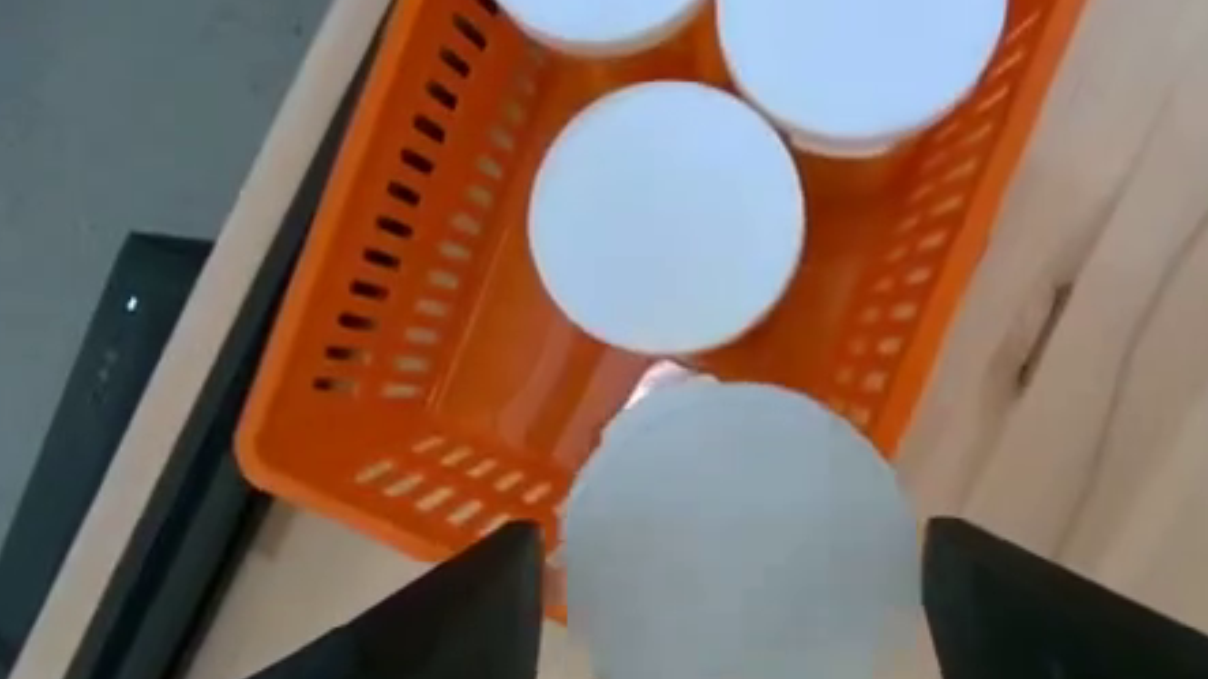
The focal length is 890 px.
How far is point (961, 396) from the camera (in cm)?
20.0
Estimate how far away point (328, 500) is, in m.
0.16
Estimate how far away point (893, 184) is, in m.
0.19
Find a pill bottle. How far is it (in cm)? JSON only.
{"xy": [737, 554], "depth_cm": 9.8}
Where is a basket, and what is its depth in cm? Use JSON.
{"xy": [350, 339], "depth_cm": 17.4}
